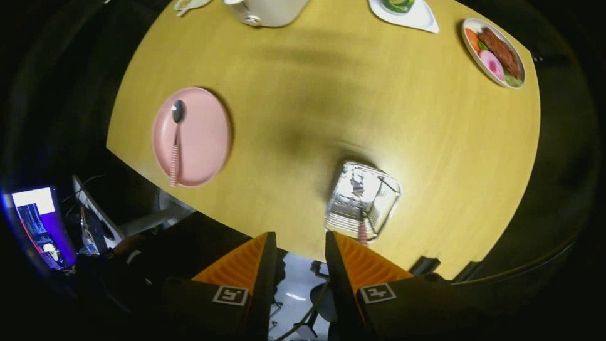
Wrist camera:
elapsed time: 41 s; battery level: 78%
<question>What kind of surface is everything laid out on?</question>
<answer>A yellowish wood-coloured tabletop</answer>
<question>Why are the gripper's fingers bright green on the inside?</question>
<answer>They aren't green; the inner parts of the gripper's fingers are orange.</answer>
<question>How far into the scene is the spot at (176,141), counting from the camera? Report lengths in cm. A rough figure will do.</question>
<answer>37 centimetres</answer>
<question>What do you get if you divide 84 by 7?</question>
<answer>12</answer>
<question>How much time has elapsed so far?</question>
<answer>41 s</answer>
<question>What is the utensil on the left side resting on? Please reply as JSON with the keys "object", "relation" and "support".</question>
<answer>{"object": "spoon", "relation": "on", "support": "pink plate"}</answer>
